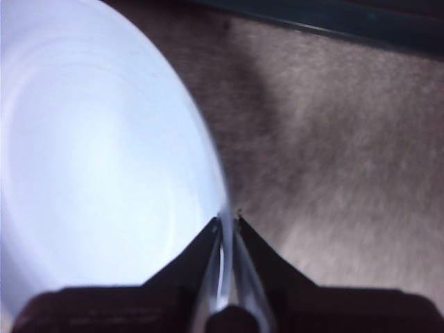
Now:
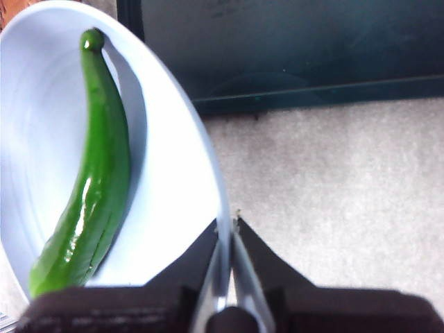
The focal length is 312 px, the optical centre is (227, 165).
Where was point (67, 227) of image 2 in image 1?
out of view
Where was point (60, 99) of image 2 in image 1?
out of view
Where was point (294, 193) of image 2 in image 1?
[254, 159]
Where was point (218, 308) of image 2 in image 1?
moved
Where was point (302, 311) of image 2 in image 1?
on the gripper
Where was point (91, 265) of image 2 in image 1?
out of view
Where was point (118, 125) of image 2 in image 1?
out of view
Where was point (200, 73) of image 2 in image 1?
out of view
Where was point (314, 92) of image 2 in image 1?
[338, 9]
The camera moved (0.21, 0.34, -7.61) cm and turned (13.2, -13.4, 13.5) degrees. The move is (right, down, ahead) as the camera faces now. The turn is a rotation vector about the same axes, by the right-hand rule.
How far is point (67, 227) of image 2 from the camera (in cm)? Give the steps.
Same point in image 1: out of view, so can't triangulate
Depth: about 15.5 cm
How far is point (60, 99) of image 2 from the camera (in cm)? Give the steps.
Same point in image 1: out of view, so can't triangulate
Depth: about 18.1 cm
